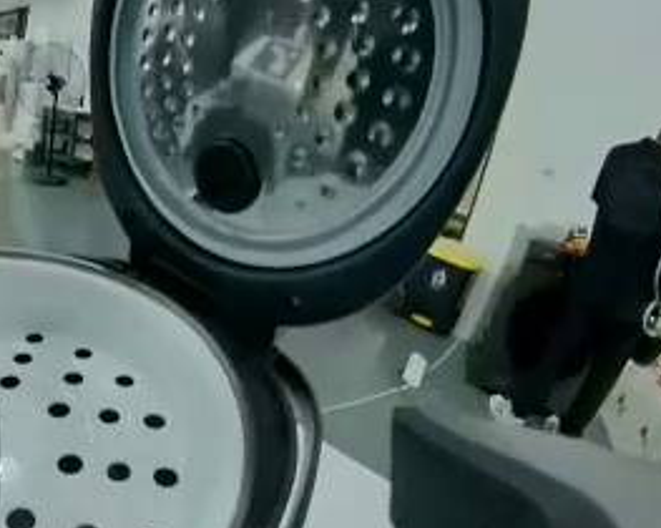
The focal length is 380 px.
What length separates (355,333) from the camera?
7.546ft

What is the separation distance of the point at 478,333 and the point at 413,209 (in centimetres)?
246.2

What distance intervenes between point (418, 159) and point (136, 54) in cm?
19.0

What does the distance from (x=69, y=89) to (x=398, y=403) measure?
4279 mm

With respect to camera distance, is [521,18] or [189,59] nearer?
[521,18]

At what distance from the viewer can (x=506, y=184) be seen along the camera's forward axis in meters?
2.67

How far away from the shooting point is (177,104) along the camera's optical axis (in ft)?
0.68

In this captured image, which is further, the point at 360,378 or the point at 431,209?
the point at 360,378

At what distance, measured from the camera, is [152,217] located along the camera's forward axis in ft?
0.73

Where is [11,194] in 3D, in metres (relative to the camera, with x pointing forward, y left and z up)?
(2.472, 2.712, 0.578)

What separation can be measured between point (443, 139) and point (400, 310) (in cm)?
260.0

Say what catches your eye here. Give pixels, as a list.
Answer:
- tray (21, 426)

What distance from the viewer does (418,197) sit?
17.1 cm

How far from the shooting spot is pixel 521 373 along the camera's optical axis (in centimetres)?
199.2

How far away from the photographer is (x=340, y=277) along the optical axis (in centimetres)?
19.2

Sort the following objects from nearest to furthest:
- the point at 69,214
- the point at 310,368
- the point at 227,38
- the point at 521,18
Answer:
the point at 521,18 < the point at 227,38 < the point at 310,368 < the point at 69,214

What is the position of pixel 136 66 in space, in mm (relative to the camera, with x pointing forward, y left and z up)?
(209, 121, 133)

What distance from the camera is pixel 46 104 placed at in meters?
3.21
